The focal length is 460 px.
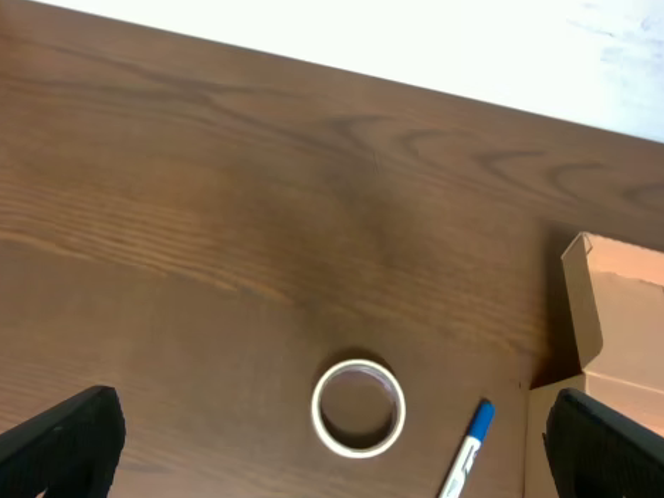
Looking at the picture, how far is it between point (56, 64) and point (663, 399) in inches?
31.07

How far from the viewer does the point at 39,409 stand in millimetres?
431

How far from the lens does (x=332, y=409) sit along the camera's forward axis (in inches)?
18.11

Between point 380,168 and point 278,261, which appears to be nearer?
point 278,261

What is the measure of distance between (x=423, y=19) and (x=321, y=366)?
430 millimetres

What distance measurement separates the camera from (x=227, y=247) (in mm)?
521

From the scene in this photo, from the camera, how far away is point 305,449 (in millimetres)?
443

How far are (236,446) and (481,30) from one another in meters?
0.55

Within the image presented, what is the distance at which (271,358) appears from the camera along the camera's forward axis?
1.557 feet

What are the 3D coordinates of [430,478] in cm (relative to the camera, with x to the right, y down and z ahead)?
(9.5, 22.2, 44.3)

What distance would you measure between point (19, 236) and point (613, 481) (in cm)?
57.9

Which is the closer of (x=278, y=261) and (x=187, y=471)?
(x=187, y=471)

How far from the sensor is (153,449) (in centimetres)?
42.8

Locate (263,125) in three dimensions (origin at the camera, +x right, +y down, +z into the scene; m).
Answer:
(-0.089, -0.160, 0.597)

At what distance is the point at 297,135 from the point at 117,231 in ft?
0.81

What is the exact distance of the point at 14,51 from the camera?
1.981ft

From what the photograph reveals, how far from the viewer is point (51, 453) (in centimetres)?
7.3

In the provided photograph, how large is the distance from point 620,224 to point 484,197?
0.18 m

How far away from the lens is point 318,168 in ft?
1.90

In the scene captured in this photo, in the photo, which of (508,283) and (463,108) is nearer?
(508,283)

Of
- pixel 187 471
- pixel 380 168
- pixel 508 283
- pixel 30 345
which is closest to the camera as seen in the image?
pixel 187 471

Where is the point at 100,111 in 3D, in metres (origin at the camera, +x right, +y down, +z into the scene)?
(-0.294, -0.174, 0.579)

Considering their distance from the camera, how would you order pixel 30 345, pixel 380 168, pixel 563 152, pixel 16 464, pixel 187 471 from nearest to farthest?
pixel 16 464
pixel 187 471
pixel 30 345
pixel 380 168
pixel 563 152
